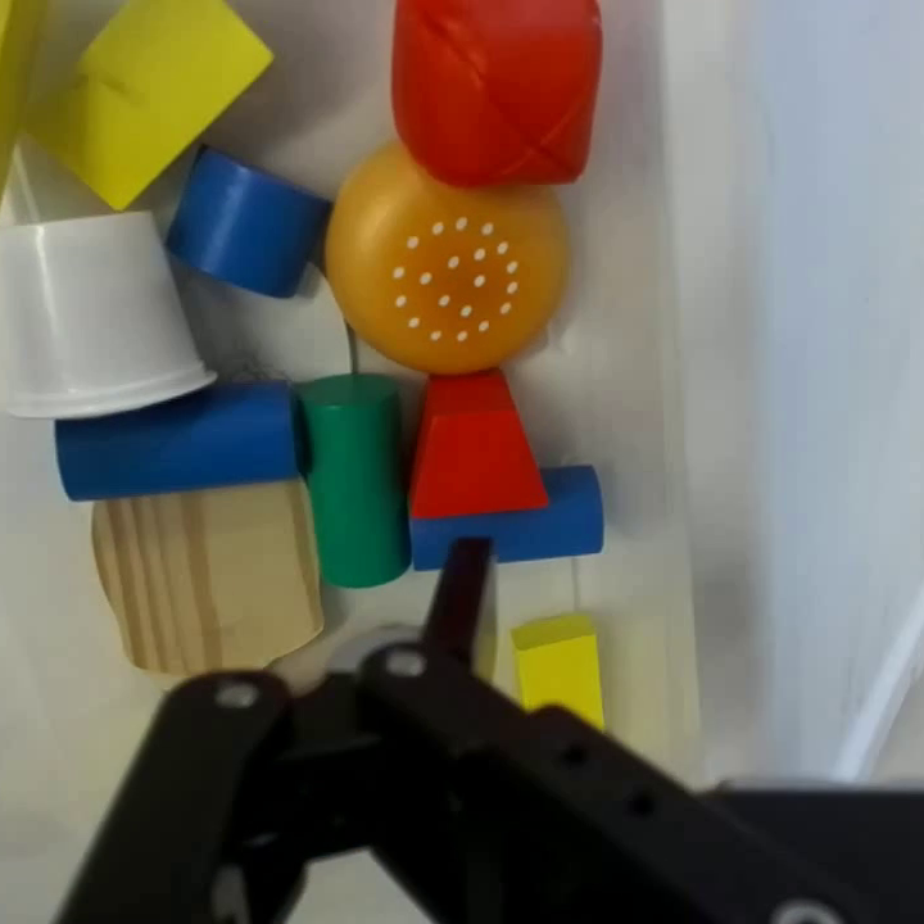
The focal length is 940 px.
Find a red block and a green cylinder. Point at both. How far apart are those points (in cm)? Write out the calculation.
Red block: at (472, 460), depth ~ 26.9 cm
Green cylinder: at (352, 402), depth ~ 27.1 cm
Offset in the image plane ~ 3.9 cm
Depth offset = 27.1 - 26.9 = 0.2 cm
Total distance = sqrt(offset in the image plane**2 + depth offset**2) = sqrt(3.9**2 + 0.2**2) = 3.9 cm
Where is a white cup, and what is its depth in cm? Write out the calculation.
Position in the image: (102, 344)
Opposite edges: (88, 217), (114, 412)
Size in pixels = sqrt((114 - 88)**2 + (412 - 217)**2) = 197 px
Physical size ~ 4.6 cm
Depth = focal length * physical size / size in pixels = 940 * 4.6 / 197 = 21.9 cm
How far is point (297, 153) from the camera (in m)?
0.265
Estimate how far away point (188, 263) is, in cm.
25.0
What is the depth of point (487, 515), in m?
0.285
